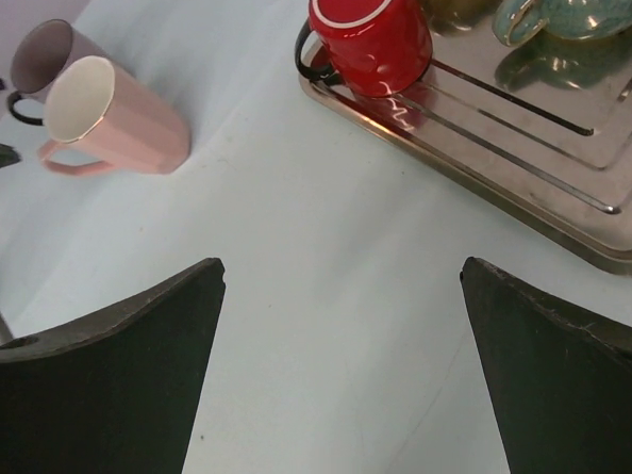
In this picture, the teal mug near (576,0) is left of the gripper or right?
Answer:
right
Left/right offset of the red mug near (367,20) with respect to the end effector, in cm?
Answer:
2 centimetres to the right
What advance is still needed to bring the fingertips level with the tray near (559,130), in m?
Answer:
0.18 metres
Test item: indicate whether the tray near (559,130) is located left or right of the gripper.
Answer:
right
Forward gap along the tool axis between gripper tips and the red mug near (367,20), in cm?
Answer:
22 centimetres
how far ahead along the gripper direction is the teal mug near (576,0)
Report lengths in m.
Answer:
0.21 metres
